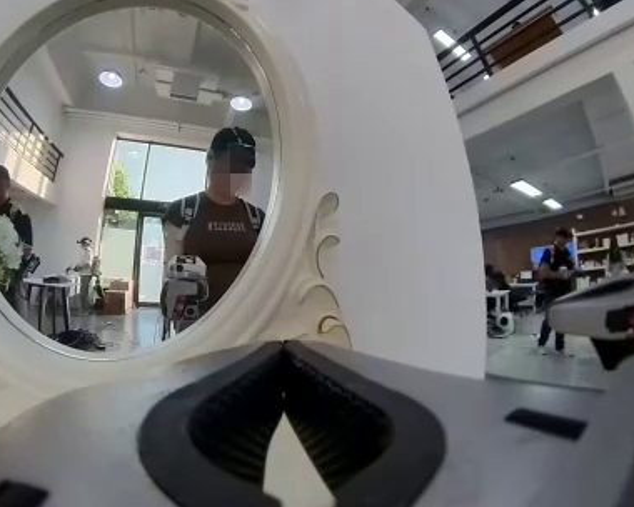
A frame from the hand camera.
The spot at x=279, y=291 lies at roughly 30.2 cm from the camera.
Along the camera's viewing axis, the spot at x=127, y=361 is 22.3 cm out.
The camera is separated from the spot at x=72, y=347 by 20.9 cm.
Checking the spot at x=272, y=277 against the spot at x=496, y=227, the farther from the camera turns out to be the spot at x=496, y=227.
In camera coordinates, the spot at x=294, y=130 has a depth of 32.8 cm.
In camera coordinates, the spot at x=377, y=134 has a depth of 51.6 cm.
